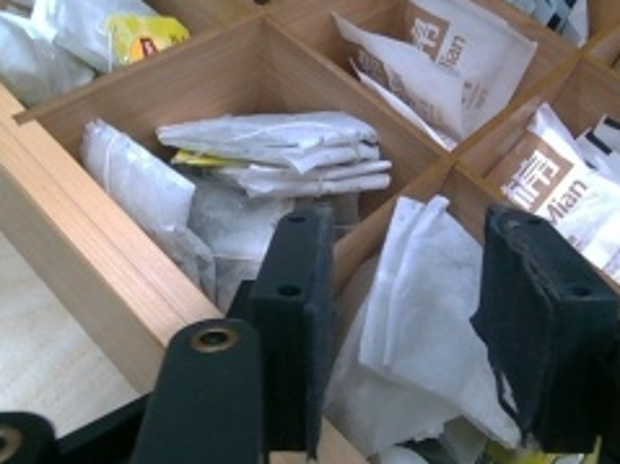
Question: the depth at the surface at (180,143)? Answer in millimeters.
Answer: roughly 144 millimeters

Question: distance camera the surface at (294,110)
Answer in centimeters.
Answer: roughly 16.8 centimeters

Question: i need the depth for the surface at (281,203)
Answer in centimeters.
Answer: roughly 13.8 centimeters

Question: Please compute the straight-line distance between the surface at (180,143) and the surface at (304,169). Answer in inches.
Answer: roughly 1.6 inches

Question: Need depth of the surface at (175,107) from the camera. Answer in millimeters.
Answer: roughly 158 millimeters

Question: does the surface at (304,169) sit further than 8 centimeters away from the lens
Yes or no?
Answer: yes

